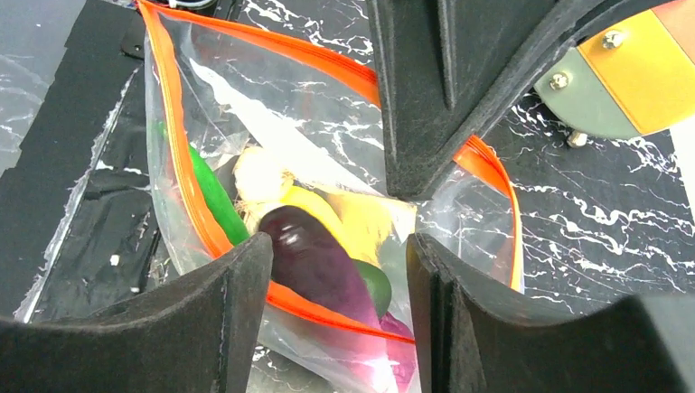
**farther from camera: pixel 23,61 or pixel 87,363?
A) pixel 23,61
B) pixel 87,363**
A) pixel 23,61

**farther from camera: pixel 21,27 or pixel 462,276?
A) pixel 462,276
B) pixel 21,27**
B) pixel 21,27

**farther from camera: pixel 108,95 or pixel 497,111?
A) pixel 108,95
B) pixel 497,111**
A) pixel 108,95

